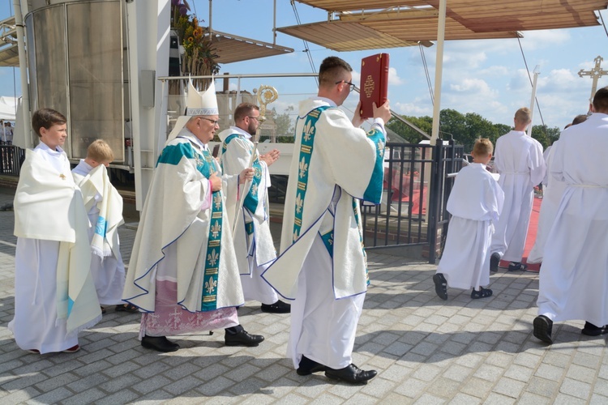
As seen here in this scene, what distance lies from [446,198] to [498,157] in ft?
3.14

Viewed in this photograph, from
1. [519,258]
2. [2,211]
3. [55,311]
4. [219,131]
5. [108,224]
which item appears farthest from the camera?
[2,211]

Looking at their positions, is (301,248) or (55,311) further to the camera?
(55,311)

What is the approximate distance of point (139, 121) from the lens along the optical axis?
9.15 metres

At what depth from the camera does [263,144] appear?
844cm

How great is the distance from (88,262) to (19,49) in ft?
30.8

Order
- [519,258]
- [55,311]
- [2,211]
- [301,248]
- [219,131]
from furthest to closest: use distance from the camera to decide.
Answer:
1. [2,211]
2. [219,131]
3. [519,258]
4. [55,311]
5. [301,248]

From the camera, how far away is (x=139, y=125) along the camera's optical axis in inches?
360

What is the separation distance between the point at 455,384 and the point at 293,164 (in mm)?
1953

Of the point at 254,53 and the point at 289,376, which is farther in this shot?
the point at 254,53

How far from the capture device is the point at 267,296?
512 centimetres

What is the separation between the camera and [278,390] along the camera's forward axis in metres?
3.39

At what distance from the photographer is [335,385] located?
3475 millimetres

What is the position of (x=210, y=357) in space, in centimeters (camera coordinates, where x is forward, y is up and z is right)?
(396, -124, -75)

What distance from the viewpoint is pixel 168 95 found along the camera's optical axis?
9219 millimetres

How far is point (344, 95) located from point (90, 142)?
25.4 feet

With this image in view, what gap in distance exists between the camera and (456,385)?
3.53m

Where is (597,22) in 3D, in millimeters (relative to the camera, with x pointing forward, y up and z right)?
(8578, 3115, 5062)

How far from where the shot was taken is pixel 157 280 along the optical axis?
3.94 metres

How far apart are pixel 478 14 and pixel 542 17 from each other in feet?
3.72

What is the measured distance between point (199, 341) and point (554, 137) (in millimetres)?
37438

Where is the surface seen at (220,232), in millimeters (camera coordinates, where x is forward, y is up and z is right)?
(4031, -247, -674)

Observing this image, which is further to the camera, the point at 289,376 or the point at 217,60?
the point at 217,60
